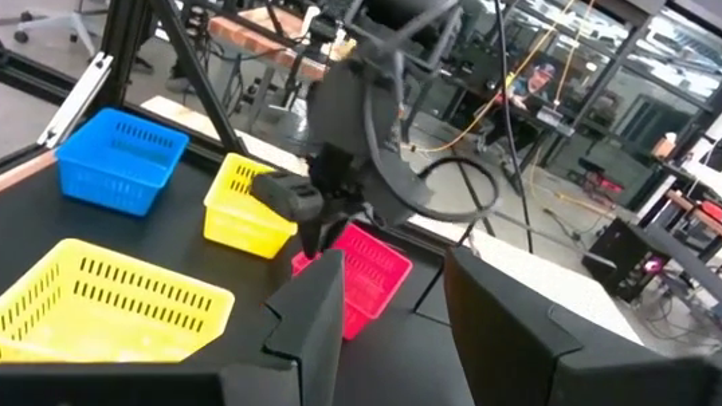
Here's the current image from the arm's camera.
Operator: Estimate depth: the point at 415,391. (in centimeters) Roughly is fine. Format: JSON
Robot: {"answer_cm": 48}
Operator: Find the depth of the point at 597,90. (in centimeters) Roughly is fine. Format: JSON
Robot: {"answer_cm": 413}
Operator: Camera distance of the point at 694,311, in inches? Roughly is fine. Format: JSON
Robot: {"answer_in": 126}
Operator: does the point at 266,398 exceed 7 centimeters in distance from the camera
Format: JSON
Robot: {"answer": false}
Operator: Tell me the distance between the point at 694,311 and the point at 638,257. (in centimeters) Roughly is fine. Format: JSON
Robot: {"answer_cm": 61}
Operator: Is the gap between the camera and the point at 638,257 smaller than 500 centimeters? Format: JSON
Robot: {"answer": true}
